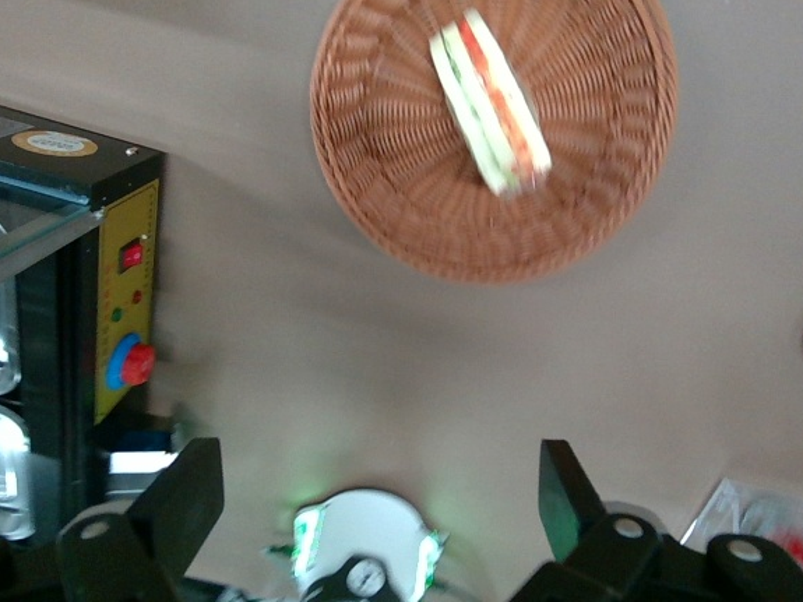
Q1. TCP to the basket @ 380,182, side/vertical/depth components?
A1. 2.8 cm to the left, 7.9 cm up, 35.8 cm forward

Q2. How far up or down in the gripper frame must the TCP shift to be aligned with the sandwich @ 490,102?
A2. 13.7 cm up

Q3. Along the tool's pointing axis, how far past the tip is the sandwich @ 490,102?
A3. 25.8 cm

Q4. Please report the left/right offset of the sandwich @ 490,102 from the gripper.
A4. 6.1 cm to the right

